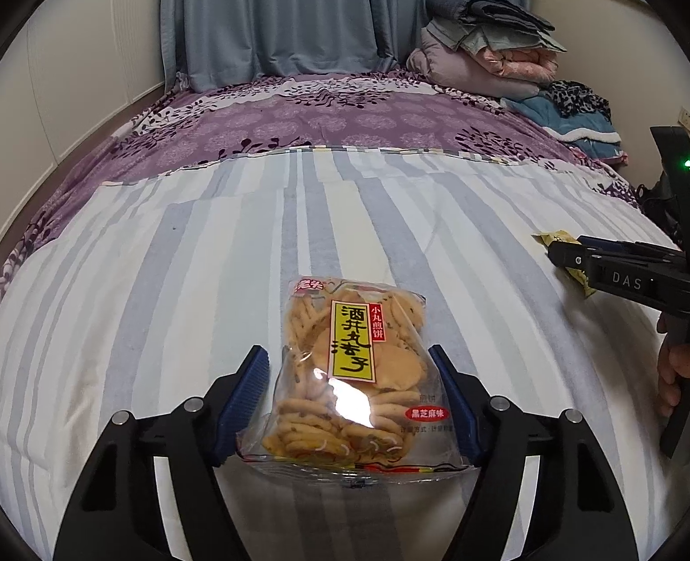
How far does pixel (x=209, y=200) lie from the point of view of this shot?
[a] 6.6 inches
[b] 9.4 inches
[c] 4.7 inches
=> b
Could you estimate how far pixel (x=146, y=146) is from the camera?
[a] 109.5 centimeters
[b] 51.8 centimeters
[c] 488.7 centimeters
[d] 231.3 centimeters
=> b
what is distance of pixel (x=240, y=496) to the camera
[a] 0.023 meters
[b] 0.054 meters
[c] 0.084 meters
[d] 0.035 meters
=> c
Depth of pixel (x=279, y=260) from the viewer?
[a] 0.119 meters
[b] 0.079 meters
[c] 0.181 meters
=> c
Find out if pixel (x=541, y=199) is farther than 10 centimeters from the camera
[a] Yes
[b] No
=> a
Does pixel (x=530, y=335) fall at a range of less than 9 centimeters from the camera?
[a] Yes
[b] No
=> b
